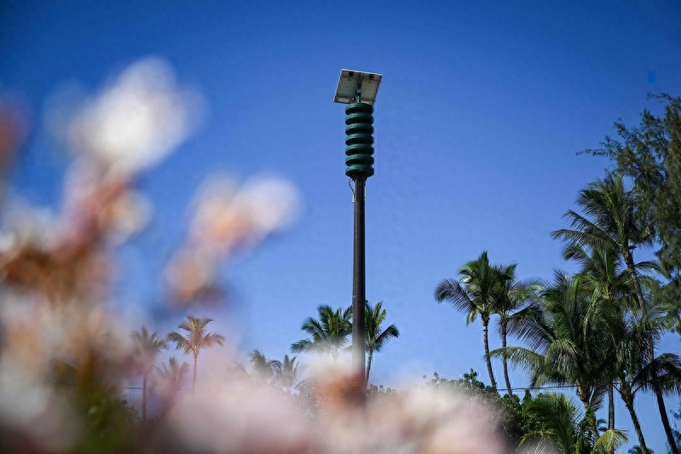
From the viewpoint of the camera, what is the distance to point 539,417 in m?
21.6

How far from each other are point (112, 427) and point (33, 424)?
0.67 metres

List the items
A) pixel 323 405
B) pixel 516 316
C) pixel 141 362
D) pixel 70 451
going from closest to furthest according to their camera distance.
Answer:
pixel 70 451
pixel 141 362
pixel 323 405
pixel 516 316

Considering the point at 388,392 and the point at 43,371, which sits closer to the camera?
the point at 43,371

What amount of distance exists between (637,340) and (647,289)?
583 centimetres

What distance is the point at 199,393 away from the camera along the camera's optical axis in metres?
6.64

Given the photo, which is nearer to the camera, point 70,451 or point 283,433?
point 70,451

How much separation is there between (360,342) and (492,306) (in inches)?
1170

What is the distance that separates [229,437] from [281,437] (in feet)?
3.85

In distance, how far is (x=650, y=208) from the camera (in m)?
27.7

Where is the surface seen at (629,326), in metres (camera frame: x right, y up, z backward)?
(10.18, -3.51, -26.66)

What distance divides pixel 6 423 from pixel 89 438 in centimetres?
67

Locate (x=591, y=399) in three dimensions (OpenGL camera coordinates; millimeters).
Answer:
(8609, -5924, -25906)

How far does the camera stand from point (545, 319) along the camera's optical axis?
2973 cm

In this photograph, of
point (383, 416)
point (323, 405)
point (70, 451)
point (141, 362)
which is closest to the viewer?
point (70, 451)

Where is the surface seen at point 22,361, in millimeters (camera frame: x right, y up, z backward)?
(-2075, -879, -4938)

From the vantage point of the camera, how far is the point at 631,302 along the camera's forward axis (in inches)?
1356

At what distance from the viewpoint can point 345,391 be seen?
1162 cm

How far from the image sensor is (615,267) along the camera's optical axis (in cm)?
3509

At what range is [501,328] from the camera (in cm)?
3981

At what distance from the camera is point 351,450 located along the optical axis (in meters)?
11.9

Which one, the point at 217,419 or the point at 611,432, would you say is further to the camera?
the point at 611,432

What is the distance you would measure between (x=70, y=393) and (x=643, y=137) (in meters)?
27.7
